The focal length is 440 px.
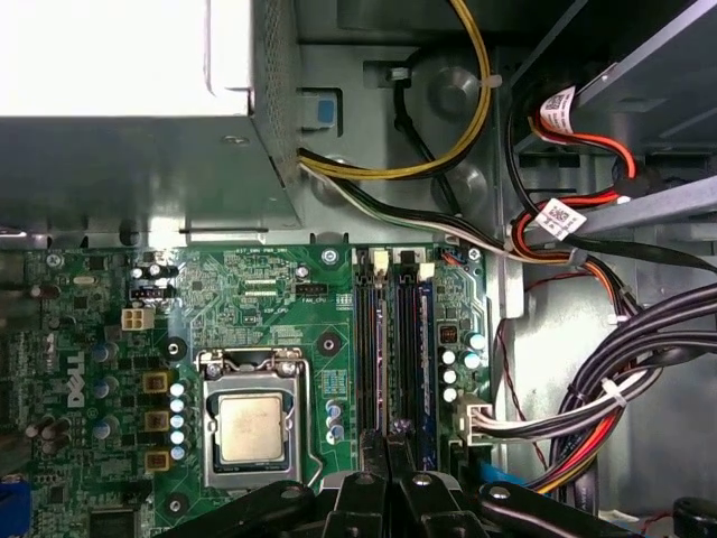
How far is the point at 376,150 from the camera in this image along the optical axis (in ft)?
0.767

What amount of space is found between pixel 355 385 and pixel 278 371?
38 mm

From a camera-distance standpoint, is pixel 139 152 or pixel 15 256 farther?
pixel 15 256

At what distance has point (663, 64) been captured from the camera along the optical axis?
13.8cm

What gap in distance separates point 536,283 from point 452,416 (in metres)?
0.085

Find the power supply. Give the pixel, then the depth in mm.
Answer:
(133, 101), 78 mm

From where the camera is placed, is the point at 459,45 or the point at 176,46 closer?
the point at 176,46

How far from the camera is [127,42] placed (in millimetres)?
78

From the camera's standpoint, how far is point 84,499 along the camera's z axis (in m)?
0.208

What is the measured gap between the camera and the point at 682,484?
0.245 metres

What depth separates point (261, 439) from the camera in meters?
0.209

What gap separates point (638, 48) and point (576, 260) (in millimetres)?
88

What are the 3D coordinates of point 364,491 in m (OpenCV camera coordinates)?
(0.001, 0.048, 0.098)

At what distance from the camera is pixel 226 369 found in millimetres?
212

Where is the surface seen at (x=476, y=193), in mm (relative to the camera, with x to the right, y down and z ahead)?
(63, -43, 235)

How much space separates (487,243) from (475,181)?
4.0 centimetres

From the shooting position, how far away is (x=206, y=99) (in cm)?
7.9

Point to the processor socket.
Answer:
(250, 426)

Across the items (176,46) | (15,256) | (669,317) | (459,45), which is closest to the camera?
(176,46)
